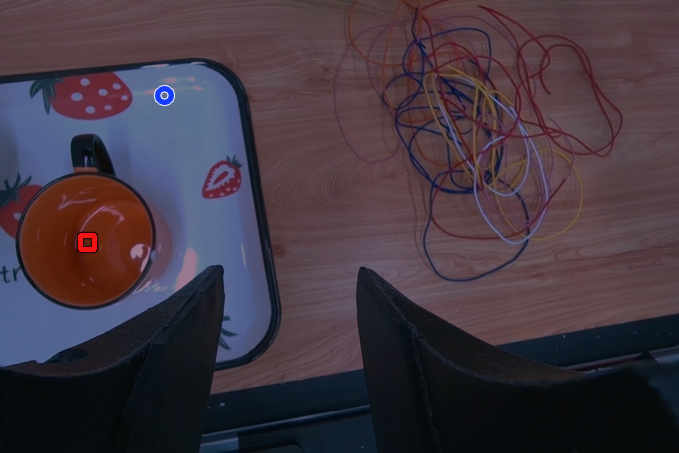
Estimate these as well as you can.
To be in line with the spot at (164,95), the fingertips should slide 11.4cm to the left.
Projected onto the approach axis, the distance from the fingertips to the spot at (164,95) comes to 24.2cm.
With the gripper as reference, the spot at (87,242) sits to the left.
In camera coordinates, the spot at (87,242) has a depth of 34.2cm.
